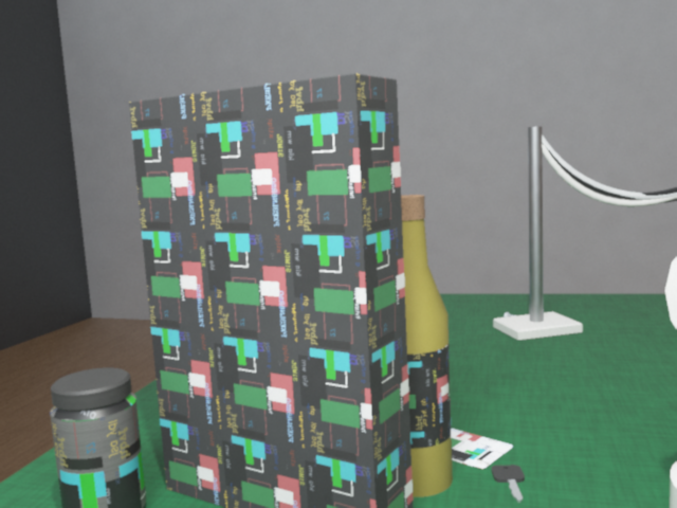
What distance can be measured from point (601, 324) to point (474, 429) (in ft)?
1.396

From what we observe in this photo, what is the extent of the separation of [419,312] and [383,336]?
2.62 inches

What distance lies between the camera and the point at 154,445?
63.4 centimetres

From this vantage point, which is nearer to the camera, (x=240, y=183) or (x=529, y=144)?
(x=240, y=183)

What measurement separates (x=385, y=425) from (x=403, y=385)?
0.112ft

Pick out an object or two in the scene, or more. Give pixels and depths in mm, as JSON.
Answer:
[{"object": "jar", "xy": [97, 440], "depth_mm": 475}, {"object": "key", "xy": [510, 477], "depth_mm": 530}, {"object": "box", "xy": [278, 292], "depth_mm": 451}]

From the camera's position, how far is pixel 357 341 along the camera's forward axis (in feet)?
1.390

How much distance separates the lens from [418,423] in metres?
0.505

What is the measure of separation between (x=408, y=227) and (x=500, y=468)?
21.8 cm

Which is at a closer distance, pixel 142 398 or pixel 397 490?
pixel 397 490

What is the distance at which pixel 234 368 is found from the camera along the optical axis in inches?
19.07

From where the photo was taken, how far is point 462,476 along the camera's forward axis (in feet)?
1.777

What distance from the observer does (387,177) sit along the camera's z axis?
43.4cm

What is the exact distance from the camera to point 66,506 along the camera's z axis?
48.8 cm

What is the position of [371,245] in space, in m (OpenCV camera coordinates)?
(0.021, -0.006, 0.419)

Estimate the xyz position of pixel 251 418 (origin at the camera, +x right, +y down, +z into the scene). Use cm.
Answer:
(-6.4, 12.0, 48.3)

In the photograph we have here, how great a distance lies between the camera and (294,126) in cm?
42.3

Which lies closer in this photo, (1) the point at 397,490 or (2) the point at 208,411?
(1) the point at 397,490
